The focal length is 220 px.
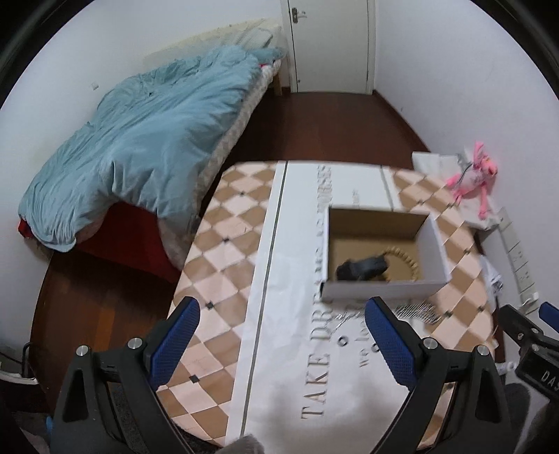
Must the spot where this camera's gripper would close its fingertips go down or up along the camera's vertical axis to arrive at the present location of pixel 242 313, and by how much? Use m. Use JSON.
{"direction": "down", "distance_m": 0.077}

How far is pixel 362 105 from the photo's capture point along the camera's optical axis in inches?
67.58

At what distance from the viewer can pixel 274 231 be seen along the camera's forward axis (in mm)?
379

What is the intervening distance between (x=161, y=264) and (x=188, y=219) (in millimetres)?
195

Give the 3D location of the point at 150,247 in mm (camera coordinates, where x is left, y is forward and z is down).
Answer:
(350, 501, 28)

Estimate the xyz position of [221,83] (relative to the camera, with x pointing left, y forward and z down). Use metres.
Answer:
(0.235, 0.667, -0.610)

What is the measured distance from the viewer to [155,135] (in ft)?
1.252

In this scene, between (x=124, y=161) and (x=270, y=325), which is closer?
(x=270, y=325)

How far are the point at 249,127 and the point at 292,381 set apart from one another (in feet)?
5.678

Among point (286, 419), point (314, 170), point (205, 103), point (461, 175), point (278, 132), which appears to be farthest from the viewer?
point (278, 132)

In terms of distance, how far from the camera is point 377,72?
162.6 cm

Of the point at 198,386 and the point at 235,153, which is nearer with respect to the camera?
the point at 198,386

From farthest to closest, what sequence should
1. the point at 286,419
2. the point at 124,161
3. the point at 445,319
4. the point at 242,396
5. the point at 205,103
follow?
the point at 205,103 > the point at 124,161 > the point at 445,319 > the point at 242,396 > the point at 286,419

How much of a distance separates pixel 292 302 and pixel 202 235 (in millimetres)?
214

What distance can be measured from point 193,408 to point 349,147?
1.475 metres

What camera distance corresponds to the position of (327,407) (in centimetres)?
21.0

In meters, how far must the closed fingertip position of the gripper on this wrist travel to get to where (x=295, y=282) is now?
0.194

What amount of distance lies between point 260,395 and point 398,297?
0.237m

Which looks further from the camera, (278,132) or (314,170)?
(278,132)

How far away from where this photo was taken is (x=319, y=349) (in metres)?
0.259

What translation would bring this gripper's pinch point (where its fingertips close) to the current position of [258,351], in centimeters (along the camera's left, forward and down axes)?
(3.0, 13.5, 12.2)

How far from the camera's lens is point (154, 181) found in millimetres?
365

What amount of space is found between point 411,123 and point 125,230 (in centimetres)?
185.8

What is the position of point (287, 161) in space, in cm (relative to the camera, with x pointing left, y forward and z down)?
(-3.7, 123.7, -46.0)

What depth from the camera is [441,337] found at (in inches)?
9.21

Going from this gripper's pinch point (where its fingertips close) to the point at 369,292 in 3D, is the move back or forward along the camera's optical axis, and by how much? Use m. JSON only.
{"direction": "forward", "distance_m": 0.129}

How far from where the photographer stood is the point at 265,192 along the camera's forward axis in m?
0.437
